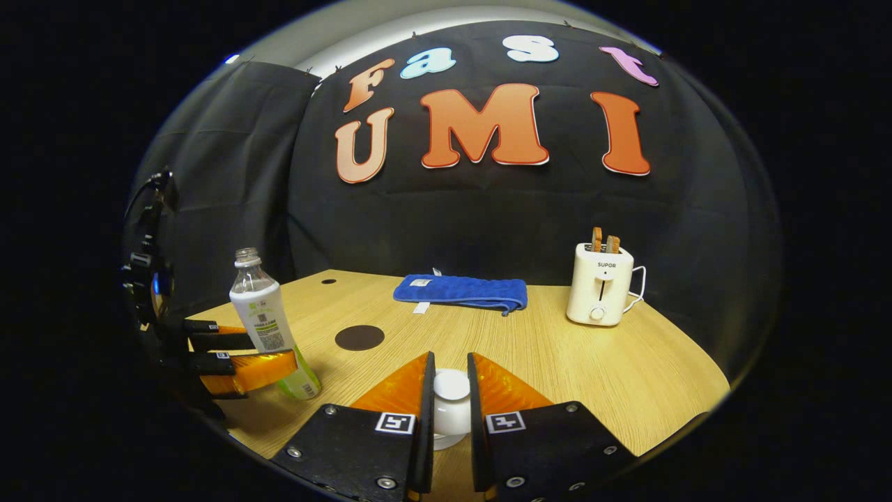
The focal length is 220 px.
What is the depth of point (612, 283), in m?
0.301
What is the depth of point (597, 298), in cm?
32.2
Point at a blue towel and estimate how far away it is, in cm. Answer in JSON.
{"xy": [469, 291], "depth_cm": 52.4}
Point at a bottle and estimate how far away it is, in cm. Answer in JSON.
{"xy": [270, 323], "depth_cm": 15.2}
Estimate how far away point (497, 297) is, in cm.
48.6
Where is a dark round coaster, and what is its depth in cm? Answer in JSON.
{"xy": [357, 337], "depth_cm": 35.4}
